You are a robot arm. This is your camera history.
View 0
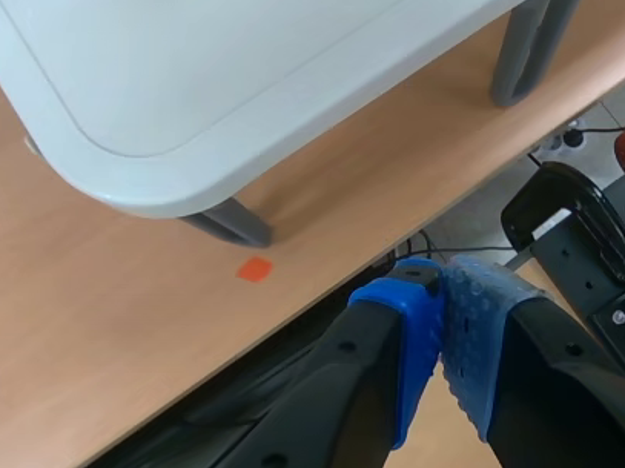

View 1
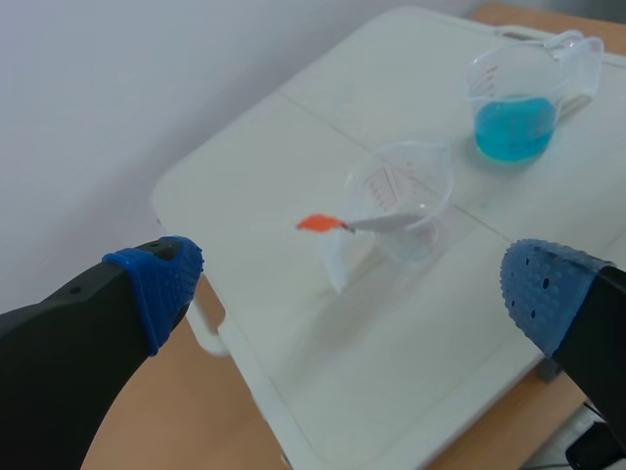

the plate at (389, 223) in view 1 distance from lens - 32.2 centimeters.
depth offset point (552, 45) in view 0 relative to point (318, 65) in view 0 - 11.8 centimeters.
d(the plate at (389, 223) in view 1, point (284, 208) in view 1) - 18.5 centimeters.
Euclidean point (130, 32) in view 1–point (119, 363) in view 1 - 68.9 centimeters.
